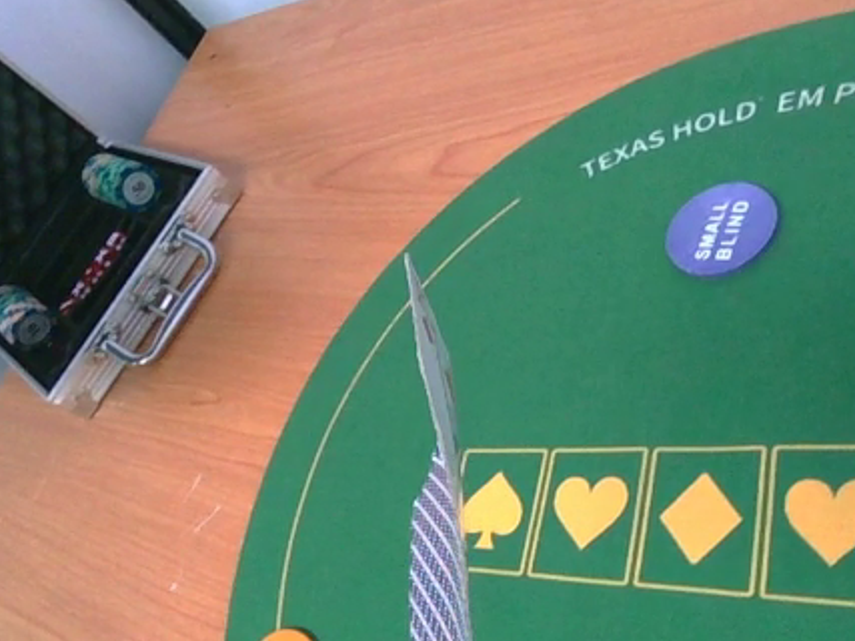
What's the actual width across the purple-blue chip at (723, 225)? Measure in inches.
Around 1.9 inches

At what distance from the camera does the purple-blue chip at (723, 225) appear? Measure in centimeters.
Around 33.2 centimeters

